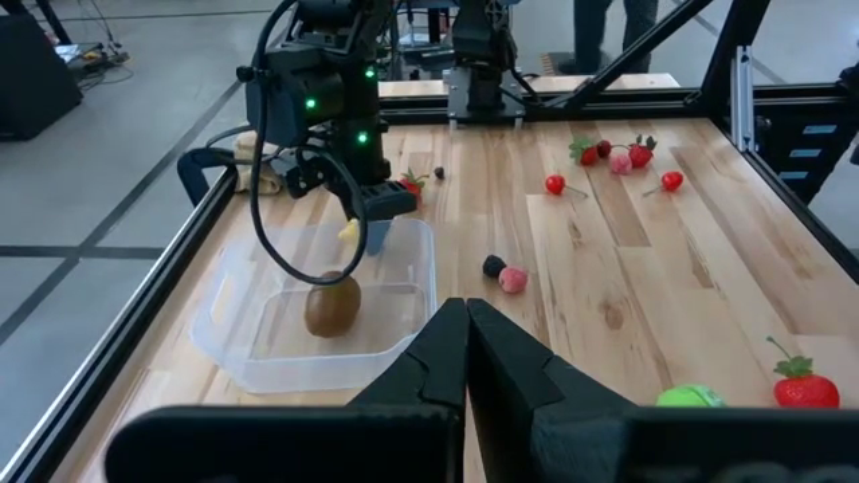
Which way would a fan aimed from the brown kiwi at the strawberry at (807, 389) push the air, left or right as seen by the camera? right
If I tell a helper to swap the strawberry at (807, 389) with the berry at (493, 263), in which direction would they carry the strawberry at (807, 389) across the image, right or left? left
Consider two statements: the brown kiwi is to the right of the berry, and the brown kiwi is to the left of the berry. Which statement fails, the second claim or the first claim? the first claim
